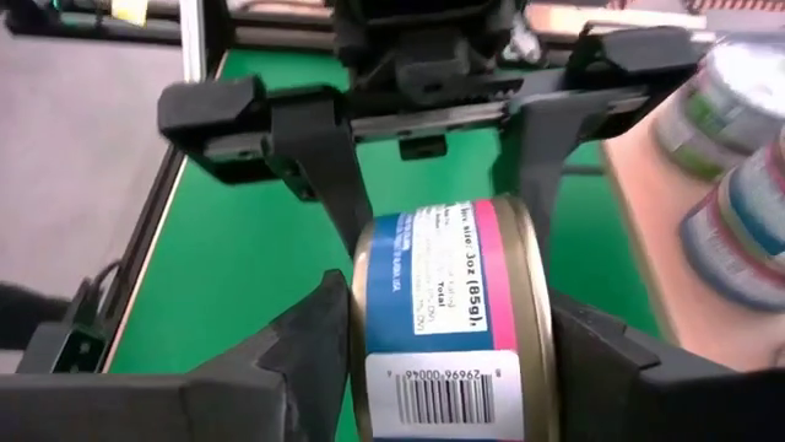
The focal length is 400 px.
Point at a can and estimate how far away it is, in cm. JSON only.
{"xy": [454, 364], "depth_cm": 8.0}
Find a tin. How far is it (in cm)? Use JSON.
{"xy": [742, 280], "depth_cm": 22.9}
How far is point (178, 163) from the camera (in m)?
0.44
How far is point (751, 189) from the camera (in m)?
0.21
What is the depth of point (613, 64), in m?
0.14
